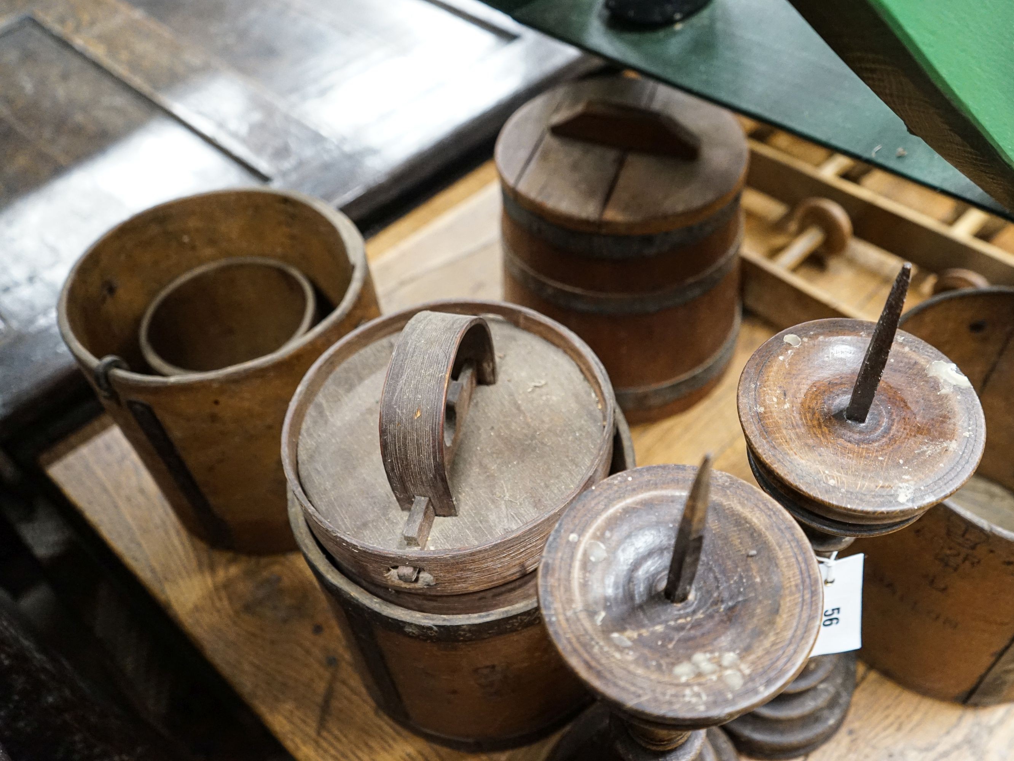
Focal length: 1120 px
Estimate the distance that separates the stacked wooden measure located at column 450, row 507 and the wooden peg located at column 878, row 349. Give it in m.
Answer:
About 0.228 metres.
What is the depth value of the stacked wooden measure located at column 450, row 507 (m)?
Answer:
About 0.572 metres.
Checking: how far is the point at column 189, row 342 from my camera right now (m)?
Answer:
About 0.863 metres.
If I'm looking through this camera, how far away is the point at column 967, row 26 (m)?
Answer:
About 0.512 metres.
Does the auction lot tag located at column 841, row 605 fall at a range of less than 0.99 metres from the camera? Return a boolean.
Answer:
True
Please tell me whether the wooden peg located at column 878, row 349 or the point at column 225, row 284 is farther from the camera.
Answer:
The point at column 225, row 284.
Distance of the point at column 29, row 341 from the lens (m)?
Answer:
About 0.924 metres.
